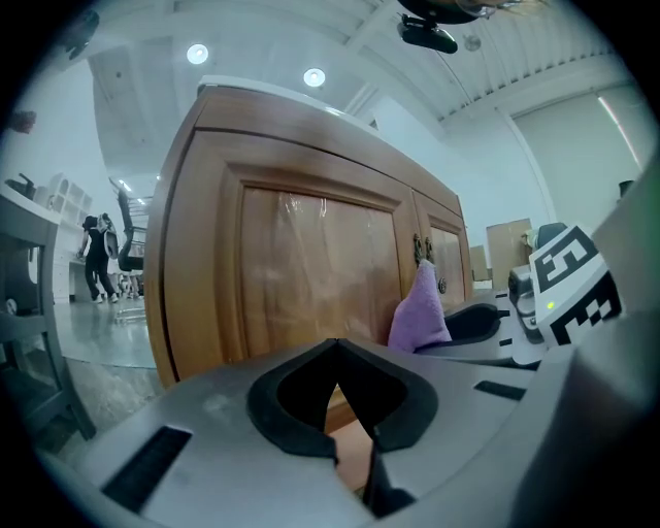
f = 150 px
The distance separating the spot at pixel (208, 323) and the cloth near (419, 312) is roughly 17 cm.
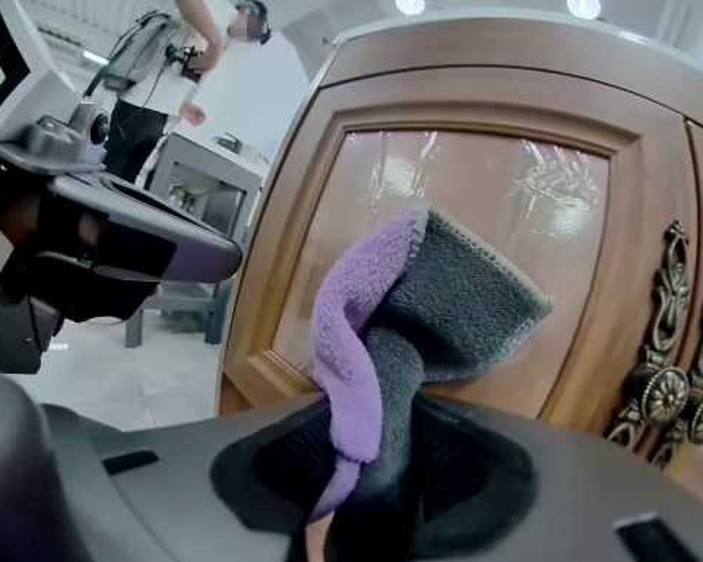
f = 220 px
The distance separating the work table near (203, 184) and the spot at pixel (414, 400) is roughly 108 cm.
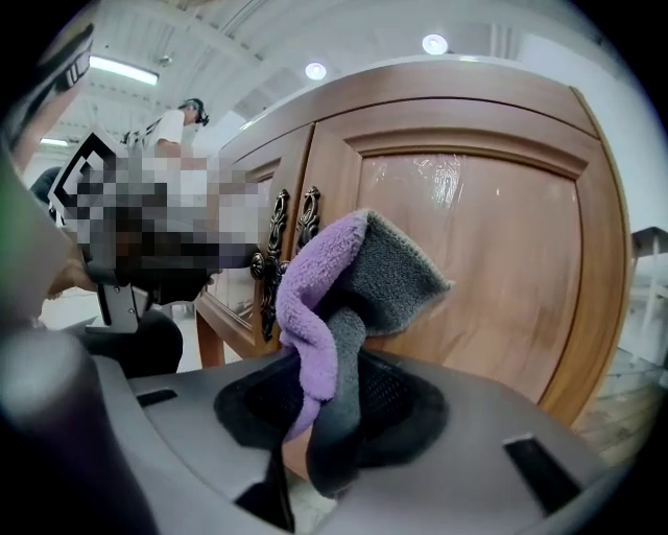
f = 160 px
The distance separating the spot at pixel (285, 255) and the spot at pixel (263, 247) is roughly 4 cm.
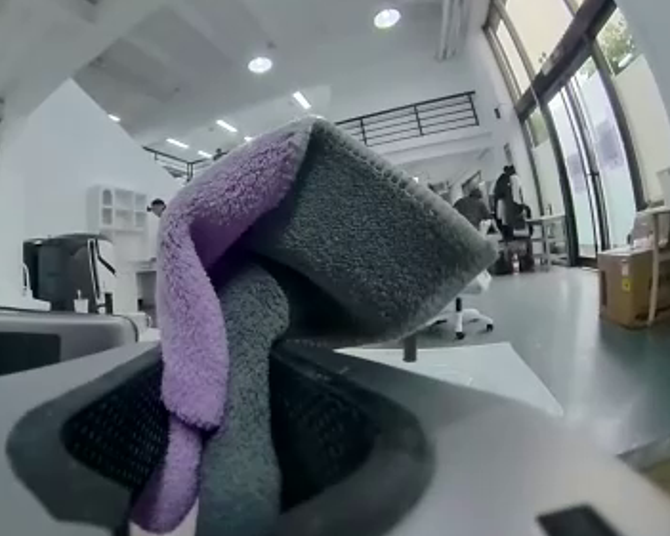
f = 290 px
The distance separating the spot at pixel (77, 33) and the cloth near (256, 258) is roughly 228 cm.
